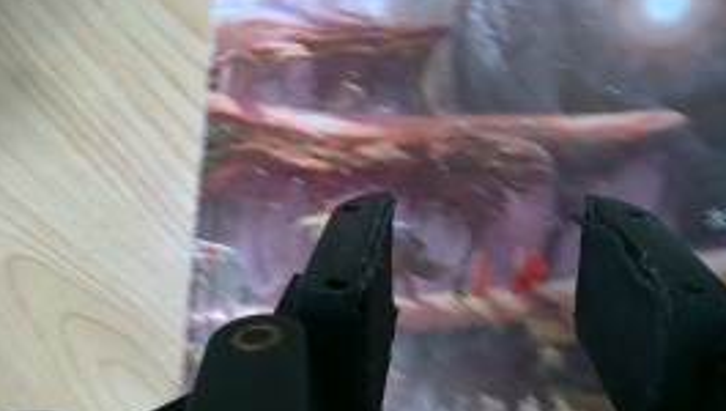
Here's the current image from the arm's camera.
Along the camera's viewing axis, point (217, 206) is 6.7 inches out.
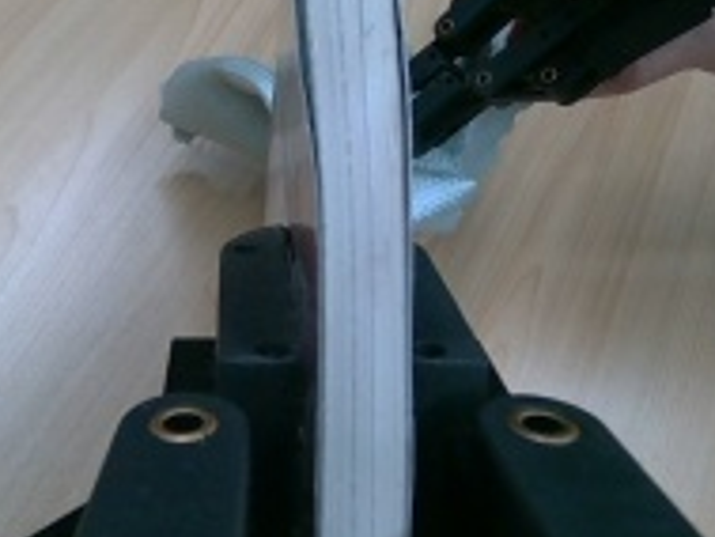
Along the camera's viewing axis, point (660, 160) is 18.8 inches out.
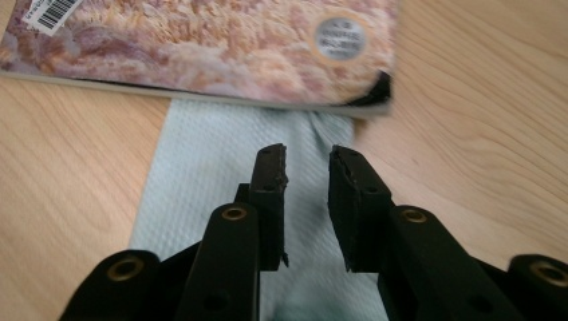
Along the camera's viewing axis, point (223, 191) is 5.3 inches out.
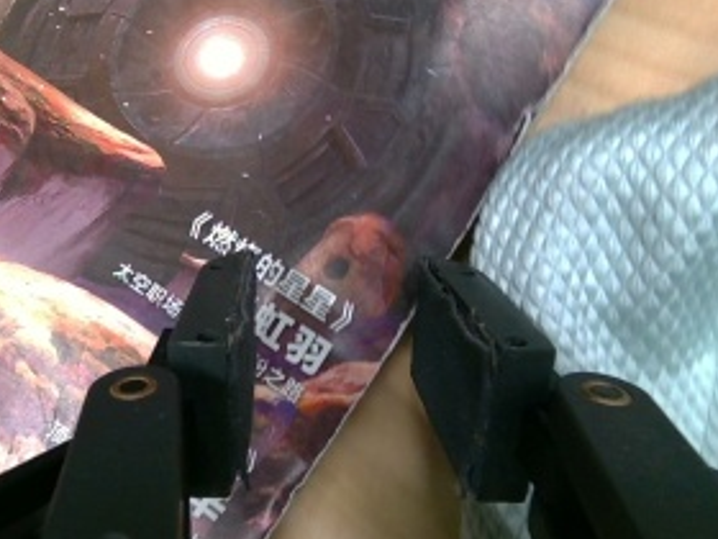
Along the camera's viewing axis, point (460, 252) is 4.0 inches out.
